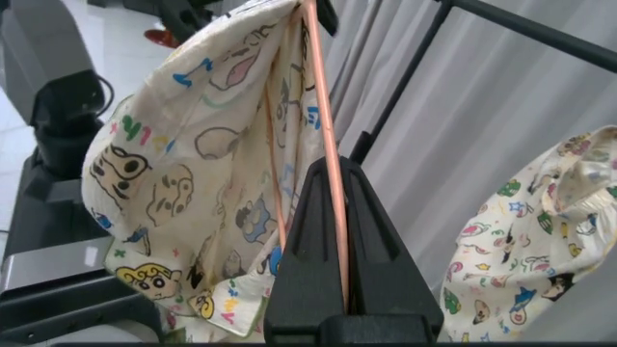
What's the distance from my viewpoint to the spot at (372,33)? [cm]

172.1 centimeters

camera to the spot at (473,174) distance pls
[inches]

51.3 inches

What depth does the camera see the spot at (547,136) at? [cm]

106.0 centimeters

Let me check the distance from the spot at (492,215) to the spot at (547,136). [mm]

620 millimeters

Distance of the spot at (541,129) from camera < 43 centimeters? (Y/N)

N

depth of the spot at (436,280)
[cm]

145.8 centimeters

